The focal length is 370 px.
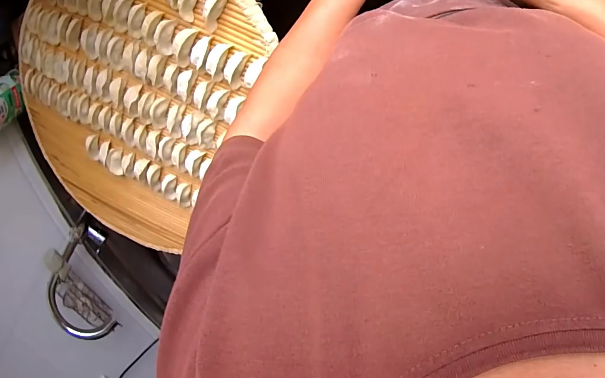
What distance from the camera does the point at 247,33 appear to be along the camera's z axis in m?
0.467

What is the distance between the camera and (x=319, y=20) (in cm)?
34.9

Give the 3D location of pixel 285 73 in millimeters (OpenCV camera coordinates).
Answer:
(-19, -108, 340)

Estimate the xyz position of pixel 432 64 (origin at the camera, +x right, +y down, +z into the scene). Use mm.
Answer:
(73, -71, 191)

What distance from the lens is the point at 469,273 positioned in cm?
13.6

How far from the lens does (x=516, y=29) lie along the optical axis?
0.183 metres

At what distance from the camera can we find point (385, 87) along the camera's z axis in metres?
0.196

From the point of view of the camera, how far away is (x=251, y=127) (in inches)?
13.00

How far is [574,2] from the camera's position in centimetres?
21.3

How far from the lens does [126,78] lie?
1.807 feet

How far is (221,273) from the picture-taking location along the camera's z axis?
0.665 feet
